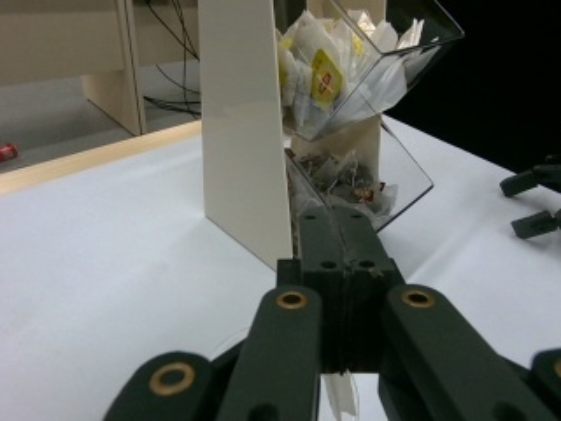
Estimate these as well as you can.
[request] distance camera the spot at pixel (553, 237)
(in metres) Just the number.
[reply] 0.424
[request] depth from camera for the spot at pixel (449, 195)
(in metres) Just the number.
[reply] 0.474
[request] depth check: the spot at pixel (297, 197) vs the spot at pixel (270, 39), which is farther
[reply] spot at pixel (297, 197)
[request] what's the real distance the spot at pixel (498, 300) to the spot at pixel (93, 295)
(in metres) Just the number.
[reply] 0.350
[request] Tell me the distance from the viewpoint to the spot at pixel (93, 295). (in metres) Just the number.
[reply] 0.304
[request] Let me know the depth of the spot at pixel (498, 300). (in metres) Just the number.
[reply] 0.339
